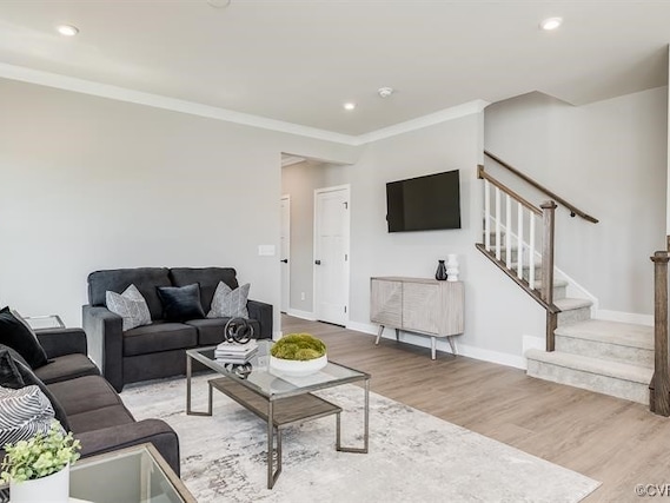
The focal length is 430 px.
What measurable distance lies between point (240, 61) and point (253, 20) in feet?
2.32

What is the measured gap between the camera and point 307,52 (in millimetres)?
3435

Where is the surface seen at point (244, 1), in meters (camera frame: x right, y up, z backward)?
(-0.57, 1.56, -2.71)

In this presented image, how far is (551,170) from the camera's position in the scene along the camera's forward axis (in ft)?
16.5

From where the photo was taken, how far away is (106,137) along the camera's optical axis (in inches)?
166

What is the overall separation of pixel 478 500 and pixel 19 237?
407cm

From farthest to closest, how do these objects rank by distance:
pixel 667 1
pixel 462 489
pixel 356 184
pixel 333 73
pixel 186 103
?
1. pixel 356 184
2. pixel 186 103
3. pixel 333 73
4. pixel 667 1
5. pixel 462 489

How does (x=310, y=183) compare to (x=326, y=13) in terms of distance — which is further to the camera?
(x=310, y=183)

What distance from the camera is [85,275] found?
4.11 metres

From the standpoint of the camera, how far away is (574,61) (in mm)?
3621

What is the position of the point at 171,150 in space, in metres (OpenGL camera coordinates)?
(-1.74, 1.08, -4.61)

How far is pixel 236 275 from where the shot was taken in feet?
16.1

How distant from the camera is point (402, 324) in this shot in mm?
4932

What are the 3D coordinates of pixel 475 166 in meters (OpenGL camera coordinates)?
(1.51, 0.92, -4.72)

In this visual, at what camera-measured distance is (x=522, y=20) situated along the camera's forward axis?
2957mm

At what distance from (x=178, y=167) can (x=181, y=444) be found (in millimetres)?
3048

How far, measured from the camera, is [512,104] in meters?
5.25

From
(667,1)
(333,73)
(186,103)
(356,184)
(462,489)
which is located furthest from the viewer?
(356,184)

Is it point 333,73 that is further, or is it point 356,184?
point 356,184

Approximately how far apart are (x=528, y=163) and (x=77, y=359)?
496 cm

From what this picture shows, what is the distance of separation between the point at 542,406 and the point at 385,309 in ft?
7.19

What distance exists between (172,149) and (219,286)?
5.16ft

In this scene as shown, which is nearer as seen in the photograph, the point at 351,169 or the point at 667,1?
the point at 667,1
